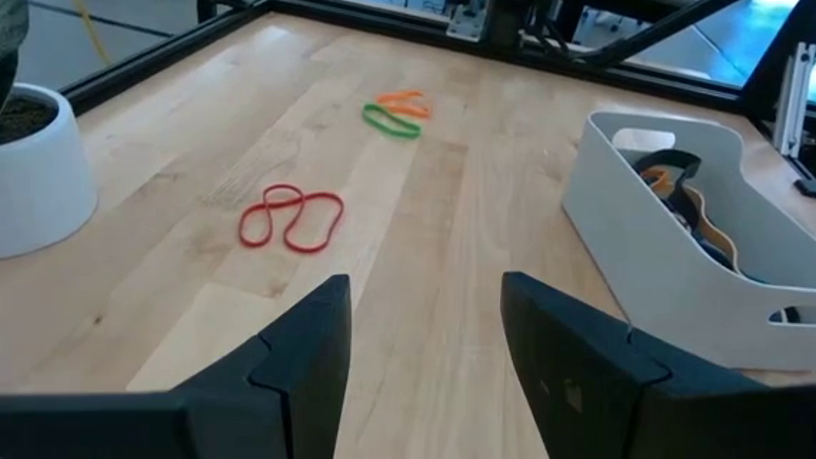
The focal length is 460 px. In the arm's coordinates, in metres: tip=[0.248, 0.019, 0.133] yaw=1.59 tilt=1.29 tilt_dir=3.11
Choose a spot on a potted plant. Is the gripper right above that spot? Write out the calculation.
Potted plant: at (7, 185)
Spot straight below the gripper: below the picture
Error right in the picture ~ -0.205 m
Error up in the picture ~ 0.134 m
Picture right, in the arm's axes = (cos(yaw), sin(yaw)) = (cos(1.59), sin(1.59)) = (-0.019, 1.000)
Picture up, in the arm's axes = (-sin(yaw), cos(yaw)) = (-1.000, -0.019)
Move = error right * picture right + error up * picture up = -0.205 * (-0.019, 1.000) + 0.134 * (-1.000, -0.019) = (-0.130, -0.208) m
New position = tip + move = (0.248, 0.019) + (-0.130, -0.208) = (0.118, -0.189) m
Distance to move = sqrt((-0.130)**2 + (-0.208)**2) = 0.245 m
Lined up (within 0.02 m)? 0.245 >= 0.02, so no
